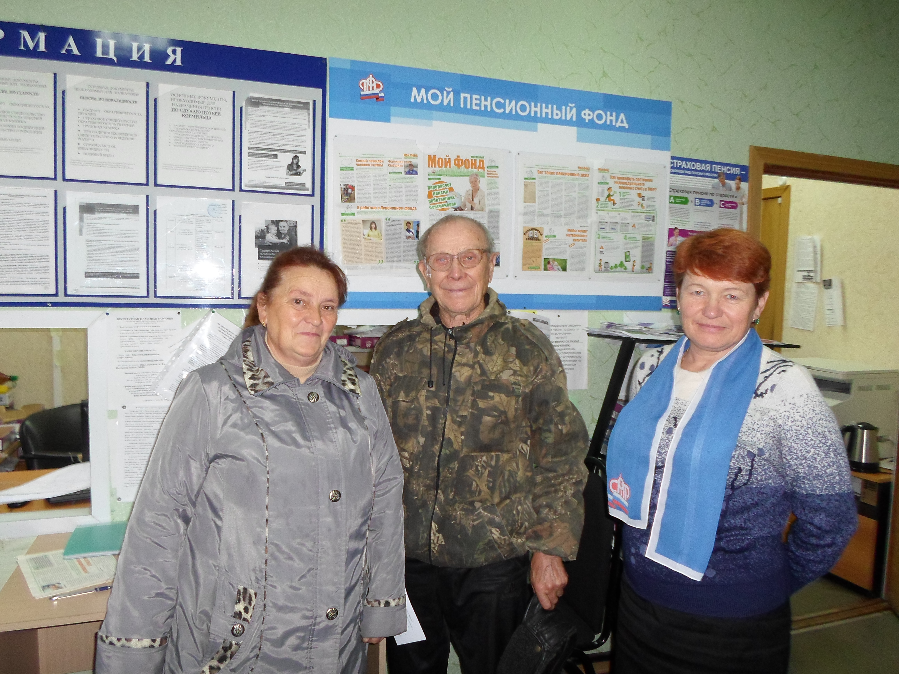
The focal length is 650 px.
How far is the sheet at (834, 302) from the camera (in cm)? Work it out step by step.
Edges: (831, 278), (835, 326)
Physical size ≈ 28.8 cm
Size in the image = sqrt((835 - 831)^2 + (326 - 278)^2) = 48 px
Distance from the camera = focal length * physical size / size in the image = 650 * 28.8 / 48 = 390.0 cm
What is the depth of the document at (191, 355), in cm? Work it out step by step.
Edges: (152, 388), (230, 321)
Physical size ≈ 31.7 cm
Size in the image = sqrt((230 - 152)^2 + (388 - 321)^2) = 103 px
Distance from the camera = focal length * physical size / size in the image = 650 * 31.7 / 103 = 200.0 cm
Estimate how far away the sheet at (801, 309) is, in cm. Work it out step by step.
Edges: (806, 282), (800, 328)
Physical size ≈ 29.9 cm
Size in the image = sqrt((806 - 800)^2 + (328 - 282)^2) = 46 px
Distance from the camera = focal length * physical size / size in the image = 650 * 29.9 / 46 = 422.5 cm
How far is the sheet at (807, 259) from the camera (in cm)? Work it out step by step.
Edges: (807, 235), (806, 281)
Physical size ≈ 29.3 cm
Size in the image = sqrt((807 - 806)^2 + (281 - 235)^2) = 46 px
Distance from the camera = focal length * physical size / size in the image = 650 * 29.3 / 46 = 414.0 cm
